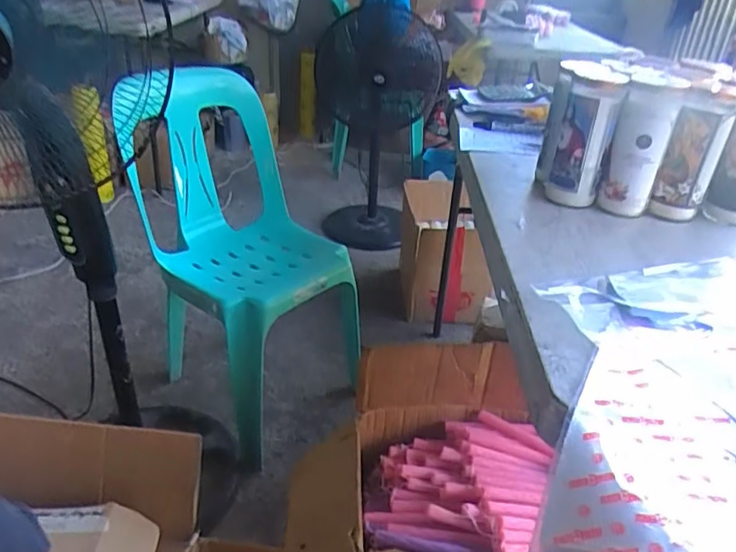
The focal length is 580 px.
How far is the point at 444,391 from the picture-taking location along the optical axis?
1104 millimetres

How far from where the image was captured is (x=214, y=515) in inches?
47.45

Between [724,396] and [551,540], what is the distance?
8.66 inches

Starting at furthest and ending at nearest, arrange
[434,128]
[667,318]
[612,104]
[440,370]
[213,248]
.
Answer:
[434,128], [213,248], [440,370], [612,104], [667,318]

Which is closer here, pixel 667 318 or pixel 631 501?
pixel 631 501

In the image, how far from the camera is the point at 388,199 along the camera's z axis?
245.1 cm

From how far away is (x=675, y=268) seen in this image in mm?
692

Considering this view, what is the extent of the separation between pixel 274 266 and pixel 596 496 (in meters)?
1.017

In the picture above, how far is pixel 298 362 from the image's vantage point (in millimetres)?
1587

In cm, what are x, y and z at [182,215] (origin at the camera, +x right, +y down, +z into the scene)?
(-43.0, -13.9, 134.4)

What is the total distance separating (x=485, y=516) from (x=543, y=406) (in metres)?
0.509

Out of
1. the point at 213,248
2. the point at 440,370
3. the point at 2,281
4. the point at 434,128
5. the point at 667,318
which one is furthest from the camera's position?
the point at 434,128

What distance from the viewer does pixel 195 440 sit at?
0.834 meters

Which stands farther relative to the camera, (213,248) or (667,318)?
(213,248)

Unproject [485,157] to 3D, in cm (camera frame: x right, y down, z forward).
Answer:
(22.0, -22.2, 108.8)

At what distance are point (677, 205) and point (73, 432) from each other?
0.938 m

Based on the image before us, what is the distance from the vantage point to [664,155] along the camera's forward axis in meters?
0.825

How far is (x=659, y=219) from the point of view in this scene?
2.851 ft

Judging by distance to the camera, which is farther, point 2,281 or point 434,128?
point 434,128

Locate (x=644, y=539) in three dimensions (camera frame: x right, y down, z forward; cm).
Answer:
(17.9, 17.1, 37.5)

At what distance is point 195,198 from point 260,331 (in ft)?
1.264

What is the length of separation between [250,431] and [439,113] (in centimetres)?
165.3

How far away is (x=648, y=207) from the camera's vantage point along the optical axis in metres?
0.860
